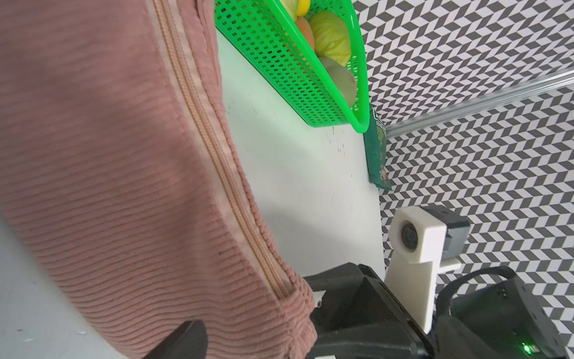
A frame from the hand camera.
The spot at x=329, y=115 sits 0.412 m from the camera.
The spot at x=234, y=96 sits 0.316 m from the camera.
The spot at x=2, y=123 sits 0.115 m from the camera.
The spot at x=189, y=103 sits 0.126 m from the camera.
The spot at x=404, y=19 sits 0.551 m from the camera.
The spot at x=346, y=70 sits 0.397 m from the camera.
